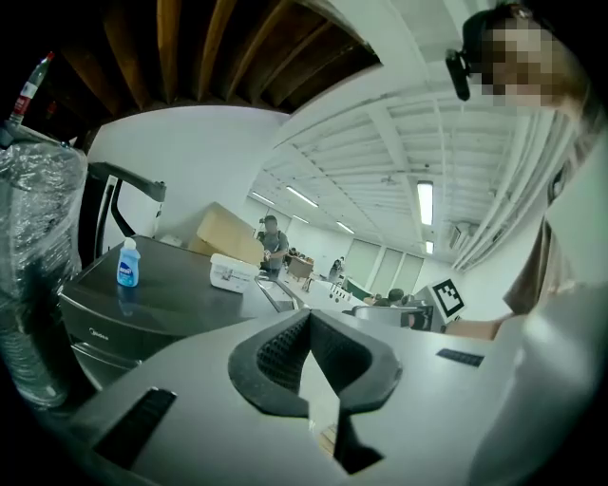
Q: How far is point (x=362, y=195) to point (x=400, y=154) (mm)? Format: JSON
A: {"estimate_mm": 1769}
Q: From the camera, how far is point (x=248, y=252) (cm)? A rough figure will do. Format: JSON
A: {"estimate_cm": 107}
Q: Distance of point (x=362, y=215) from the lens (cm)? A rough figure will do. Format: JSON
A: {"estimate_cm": 422}
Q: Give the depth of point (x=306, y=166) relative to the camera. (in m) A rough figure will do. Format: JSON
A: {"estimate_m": 2.66}
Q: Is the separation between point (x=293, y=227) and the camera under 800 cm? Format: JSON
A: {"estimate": true}
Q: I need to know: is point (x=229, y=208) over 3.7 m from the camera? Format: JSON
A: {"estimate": false}
